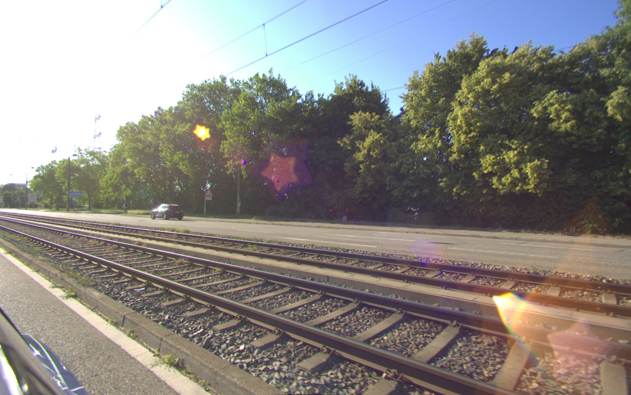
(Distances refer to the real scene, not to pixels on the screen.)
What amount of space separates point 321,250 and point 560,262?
647 centimetres

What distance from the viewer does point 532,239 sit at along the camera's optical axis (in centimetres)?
1537

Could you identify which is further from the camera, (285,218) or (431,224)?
(285,218)

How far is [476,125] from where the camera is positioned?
890 inches

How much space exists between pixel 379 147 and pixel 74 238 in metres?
18.2

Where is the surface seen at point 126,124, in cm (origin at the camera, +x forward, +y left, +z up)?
(5782, 3241, 1224)

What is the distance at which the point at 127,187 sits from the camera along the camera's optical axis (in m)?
55.4

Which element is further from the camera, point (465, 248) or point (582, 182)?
point (582, 182)

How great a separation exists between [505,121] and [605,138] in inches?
181

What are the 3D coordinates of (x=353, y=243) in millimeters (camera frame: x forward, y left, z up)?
(13587, -1772, -1888)

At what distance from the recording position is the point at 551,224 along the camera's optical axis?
1708 centimetres

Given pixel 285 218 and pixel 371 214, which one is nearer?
pixel 371 214

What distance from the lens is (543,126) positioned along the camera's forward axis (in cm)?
1775

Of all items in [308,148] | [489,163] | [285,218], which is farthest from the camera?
[285,218]

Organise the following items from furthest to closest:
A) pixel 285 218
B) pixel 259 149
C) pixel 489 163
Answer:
1. pixel 259 149
2. pixel 285 218
3. pixel 489 163

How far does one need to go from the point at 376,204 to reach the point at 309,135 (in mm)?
9068

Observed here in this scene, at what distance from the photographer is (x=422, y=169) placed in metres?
21.0

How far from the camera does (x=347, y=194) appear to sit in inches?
1029

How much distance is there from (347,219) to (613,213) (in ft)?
54.1

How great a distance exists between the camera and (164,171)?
4848cm

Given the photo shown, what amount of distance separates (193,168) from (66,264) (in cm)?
3473

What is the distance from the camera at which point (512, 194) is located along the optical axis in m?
18.0

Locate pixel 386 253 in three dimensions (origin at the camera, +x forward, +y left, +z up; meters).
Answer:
(10.22, -2.37, -1.73)
